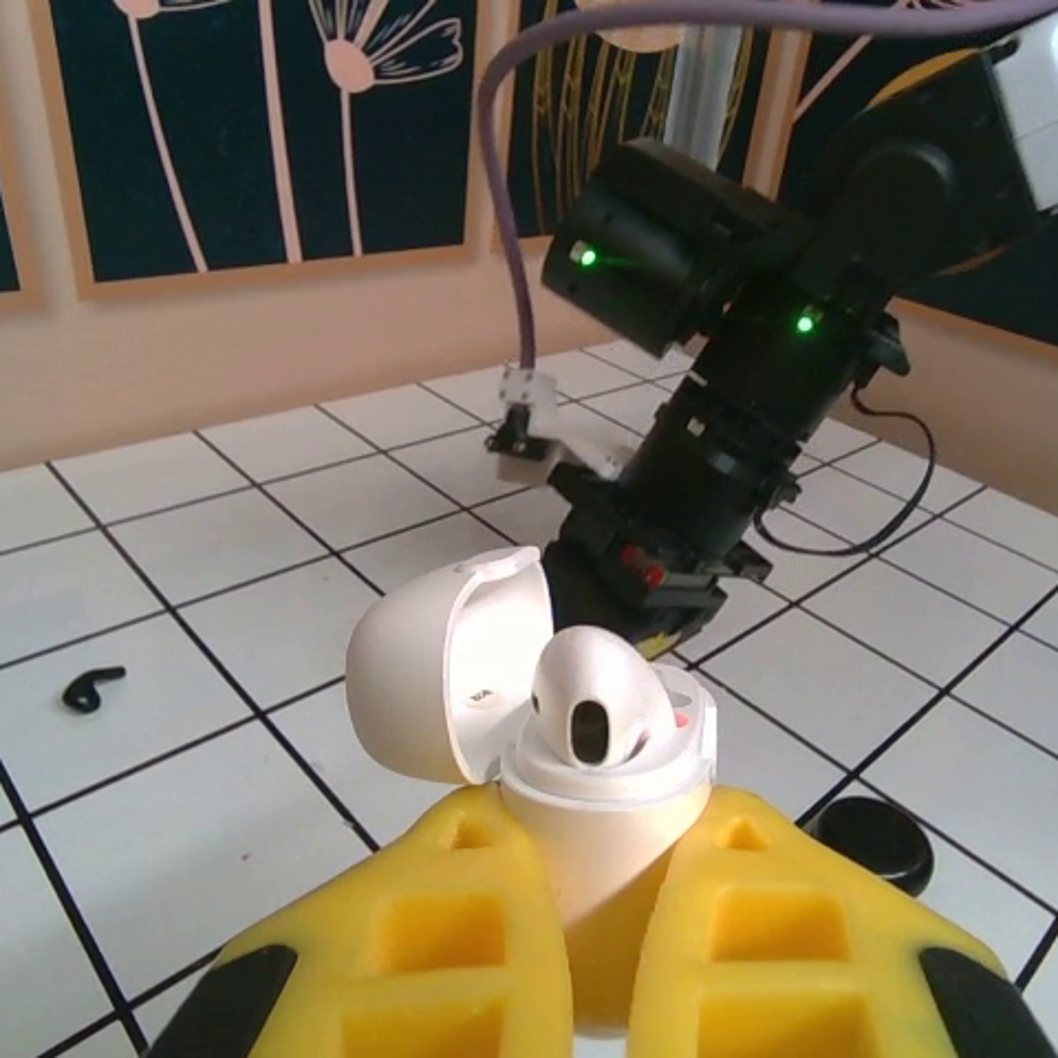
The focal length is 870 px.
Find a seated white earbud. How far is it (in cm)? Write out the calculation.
Position in the image: (596, 706)
Endpoints: (553, 639), (633, 755)
Apparent size = √((633 − 553)² + (755 − 639)²) = 141 px
Actual size ≈ 1.4 cm
Distance from the camera = focal length × actual size ÷ apparent size = 870 × 1.4 ÷ 141 = 8.6 cm
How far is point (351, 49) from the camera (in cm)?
61.3
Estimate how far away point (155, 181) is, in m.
0.561
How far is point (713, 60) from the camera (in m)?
0.841
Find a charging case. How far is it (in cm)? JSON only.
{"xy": [600, 796], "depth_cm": 8.0}
